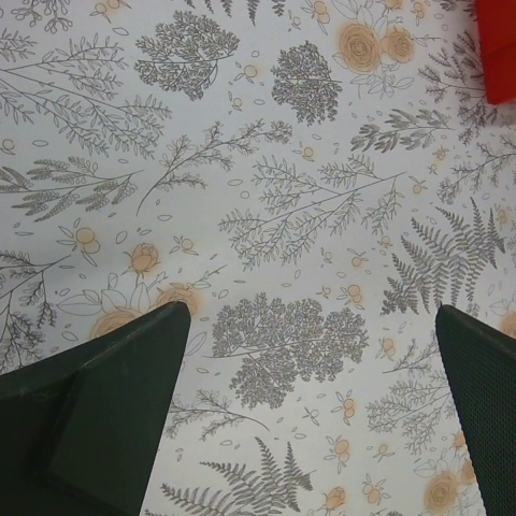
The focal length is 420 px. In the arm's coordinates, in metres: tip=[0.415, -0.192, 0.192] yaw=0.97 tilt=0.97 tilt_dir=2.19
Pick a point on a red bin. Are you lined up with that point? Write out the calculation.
Red bin: at (515, 65)
Where the gripper would land if lowered vertically: (208, 288)
Error right in the image ≈ 0.248 m
Error up in the image ≈ 0.190 m
Image right, in the arm's axes = (cos(yaw), sin(yaw)) = (cos(0.97), sin(0.97)) = (0.565, 0.825)
Image up, in the arm's axes = (-sin(yaw), cos(yaw)) = (-0.825, 0.565)
Move = error right * image right + error up * image up = 0.248 * (0.565, 0.825) + 0.190 * (-0.825, 0.565) = (-0.017, 0.312) m
Target = tip + move = (0.415, -0.192) + (-0.017, 0.312) = (0.398, 0.120) m
Distance to move = sqrt((-0.017)^2 + 0.312^2) = 0.312 m
Lined up (within 0.02 m)? 0.312 >= 0.02, so no
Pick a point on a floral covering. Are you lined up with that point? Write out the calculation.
Floral covering: at (312, 324)
Where the gripper would land if lowered vertically: (208, 288)
Error right in the image ≈ 0.083 m
Error up in the image ≈ -0.031 m
Image right, in the arm's axes = (cos(yaw), sin(yaw)) = (cos(0.97), sin(0.97)) = (0.565, 0.825)
Image up, in the arm's axes = (-sin(yaw), cos(yaw)) = (-0.825, 0.565)
Move = error right * image right + error up * image up = 0.083 * (0.565, 0.825) + (-0.031) * (-0.825, 0.565) = (0.072, 0.051) m
Target = tip + move = (0.415, -0.192) + (0.072, 0.051) = (0.487, -0.141) m
Distance to move = sqrt(0.072^2 + 0.051^2) = 0.088 m
Lined up (within 0.02 m)? 0.088 >= 0.02, so no
